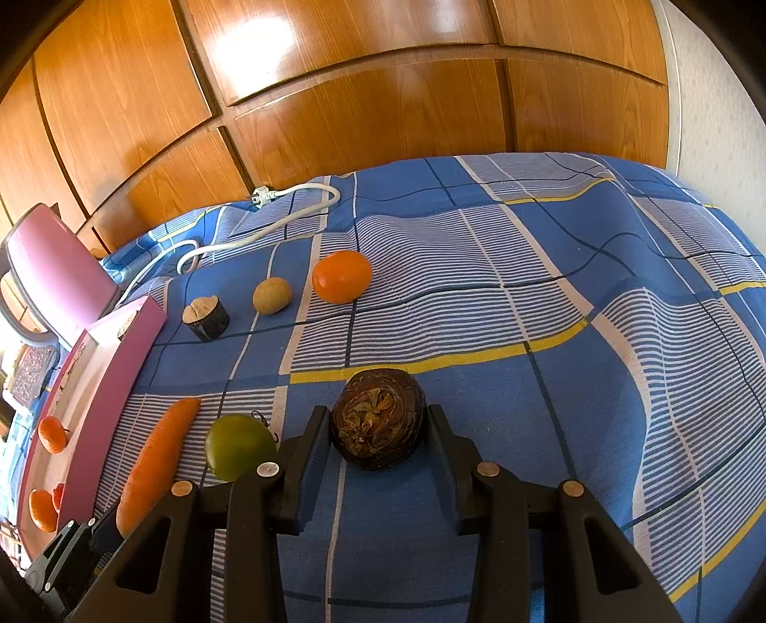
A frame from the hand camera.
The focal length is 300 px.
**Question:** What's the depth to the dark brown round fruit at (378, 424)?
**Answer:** I'd estimate 10.3 centimetres.

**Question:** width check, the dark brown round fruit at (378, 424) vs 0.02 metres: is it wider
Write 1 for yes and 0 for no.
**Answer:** 1

